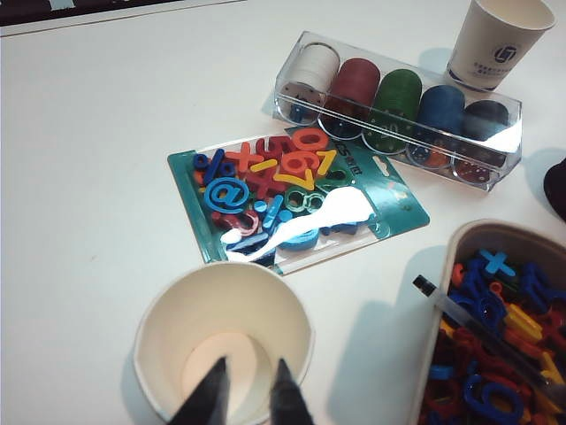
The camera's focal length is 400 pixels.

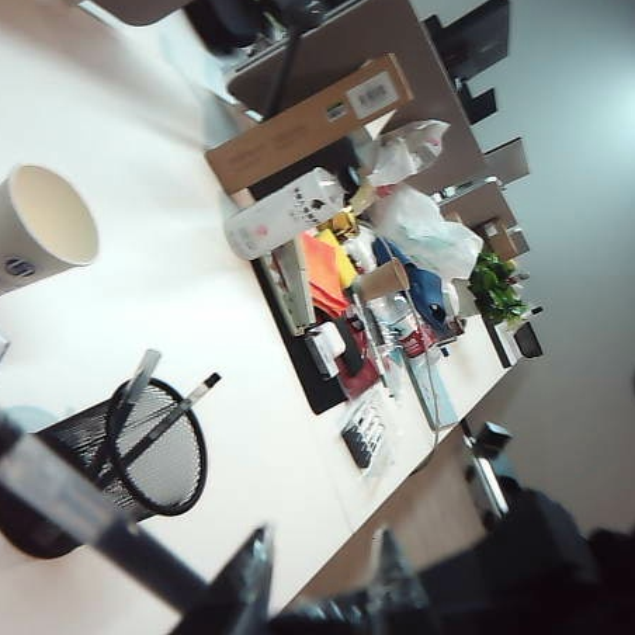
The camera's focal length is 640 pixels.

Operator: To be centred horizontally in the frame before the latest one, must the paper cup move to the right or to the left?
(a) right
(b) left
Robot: (a) right
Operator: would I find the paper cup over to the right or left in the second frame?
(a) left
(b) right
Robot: (a) left
